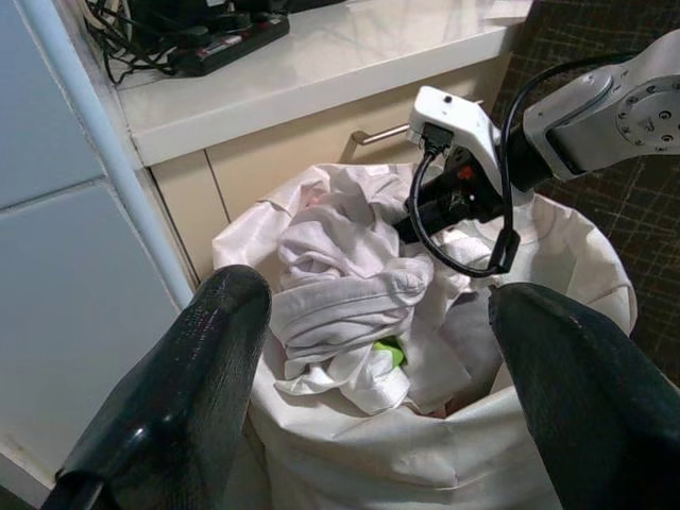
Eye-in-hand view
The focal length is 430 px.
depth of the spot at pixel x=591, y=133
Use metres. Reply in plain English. In camera coordinates, the spot at pixel x=591, y=133 has a depth of 0.265 metres.
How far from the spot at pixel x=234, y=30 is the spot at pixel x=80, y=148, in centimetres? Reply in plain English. distance from the spot at pixel x=80, y=148 to the spot at pixel x=234, y=30 is roughly 50.0 centimetres
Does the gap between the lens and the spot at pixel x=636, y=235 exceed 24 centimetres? yes
